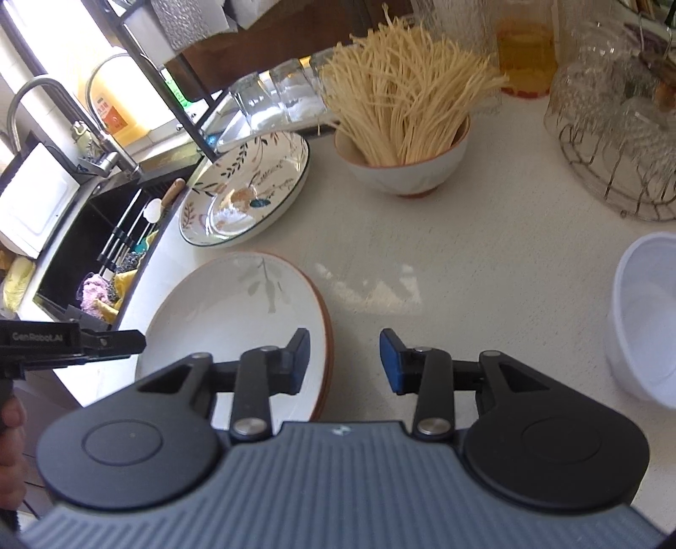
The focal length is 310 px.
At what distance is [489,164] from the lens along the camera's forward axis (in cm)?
26.7

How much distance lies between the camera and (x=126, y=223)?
560mm

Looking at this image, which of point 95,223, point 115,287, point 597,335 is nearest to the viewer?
point 597,335

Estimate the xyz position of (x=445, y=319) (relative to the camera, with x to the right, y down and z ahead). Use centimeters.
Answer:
(7.2, 4.2, 20.5)

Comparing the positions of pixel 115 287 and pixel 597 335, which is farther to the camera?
pixel 115 287

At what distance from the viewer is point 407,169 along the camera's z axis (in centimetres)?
21.0

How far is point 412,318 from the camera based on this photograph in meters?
0.214

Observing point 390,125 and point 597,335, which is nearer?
point 597,335

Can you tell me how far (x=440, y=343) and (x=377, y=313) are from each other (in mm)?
52

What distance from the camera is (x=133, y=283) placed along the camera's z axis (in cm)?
36.8

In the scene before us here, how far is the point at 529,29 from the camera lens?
0.235m

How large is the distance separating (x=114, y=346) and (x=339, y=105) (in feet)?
0.841

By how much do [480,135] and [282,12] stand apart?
306 mm

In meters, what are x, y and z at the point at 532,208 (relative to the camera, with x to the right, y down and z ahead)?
(0.161, -0.042, 0.226)

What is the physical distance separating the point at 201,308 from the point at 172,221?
22.9cm

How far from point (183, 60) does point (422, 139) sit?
1.291ft

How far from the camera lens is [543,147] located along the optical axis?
256 mm

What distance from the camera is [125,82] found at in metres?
0.547

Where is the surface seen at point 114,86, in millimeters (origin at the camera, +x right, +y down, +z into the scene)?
(-547, -416, 521)

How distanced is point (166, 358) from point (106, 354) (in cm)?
8.3

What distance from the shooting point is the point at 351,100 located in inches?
9.39

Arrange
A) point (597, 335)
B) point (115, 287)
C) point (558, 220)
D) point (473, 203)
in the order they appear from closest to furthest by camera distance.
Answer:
point (597, 335)
point (558, 220)
point (473, 203)
point (115, 287)
